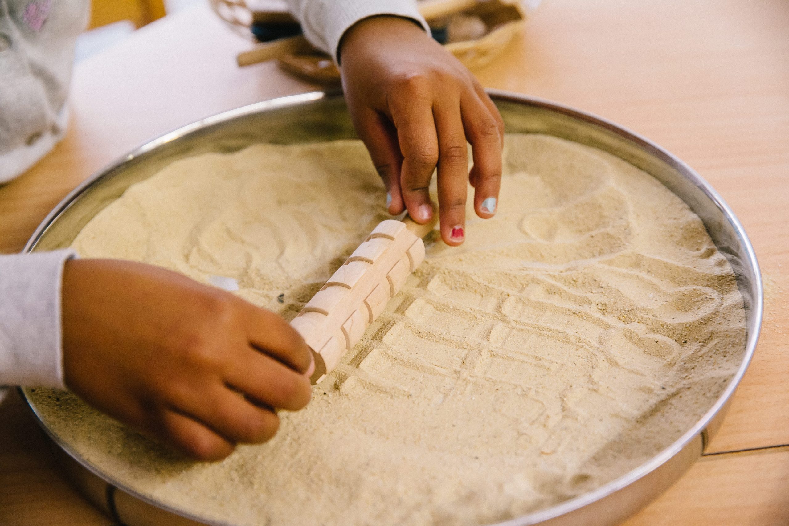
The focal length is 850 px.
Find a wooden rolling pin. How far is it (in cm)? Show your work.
Pixel: (360, 291)
Endpoints: (311, 381), (434, 214)
Span in the image = sqrt((434 - 311)**2 + (381 - 214)**2) = 207 px
Physical span ~ 10.5 cm
Distance = focal length * physical span / span in the image = 850 * 10.5 / 207 = 43.1 cm
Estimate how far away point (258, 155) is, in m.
0.57
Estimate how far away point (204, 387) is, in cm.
34.6
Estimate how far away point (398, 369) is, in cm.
42.5
